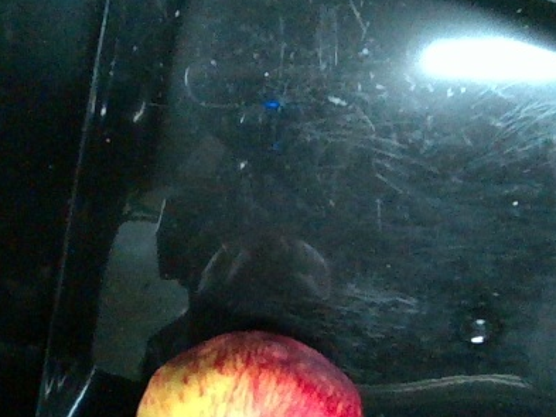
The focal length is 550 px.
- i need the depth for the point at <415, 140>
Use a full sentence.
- The point at <415, 140> has a depth from the camera of 18.0 centimetres.
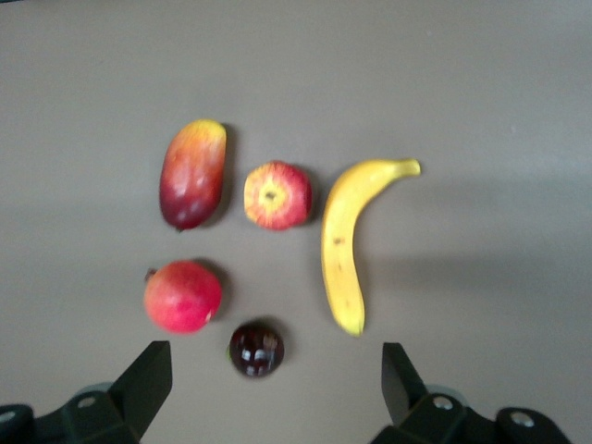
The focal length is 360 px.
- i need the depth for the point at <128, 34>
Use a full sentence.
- The point at <128, 34> has a depth from the camera of 41.7 centimetres.
